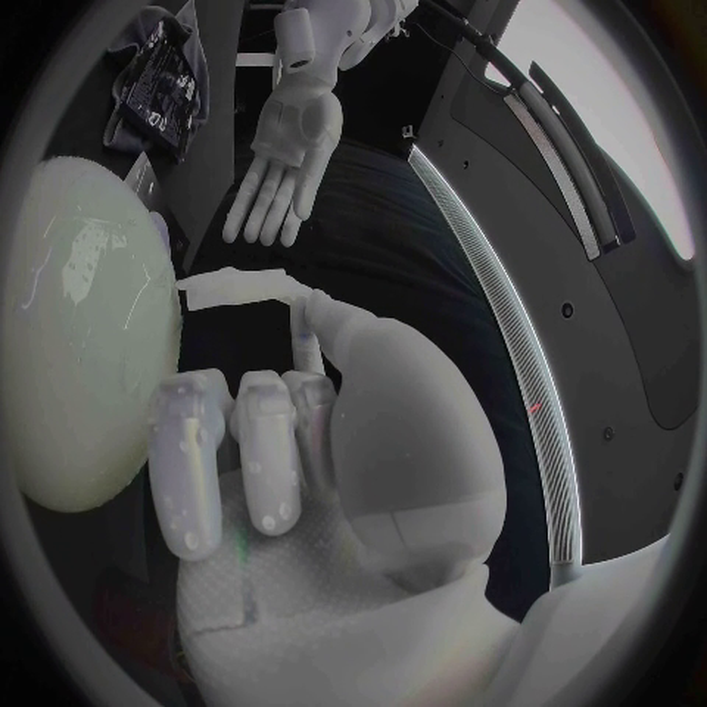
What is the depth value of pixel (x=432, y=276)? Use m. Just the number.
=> 1.134
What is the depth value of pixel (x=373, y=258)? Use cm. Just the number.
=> 101.1
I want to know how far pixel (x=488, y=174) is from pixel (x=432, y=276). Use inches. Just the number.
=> 39.1
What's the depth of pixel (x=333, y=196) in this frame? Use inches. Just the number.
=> 45.5
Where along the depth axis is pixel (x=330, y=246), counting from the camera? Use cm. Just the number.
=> 94.0
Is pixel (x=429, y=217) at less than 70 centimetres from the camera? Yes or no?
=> no
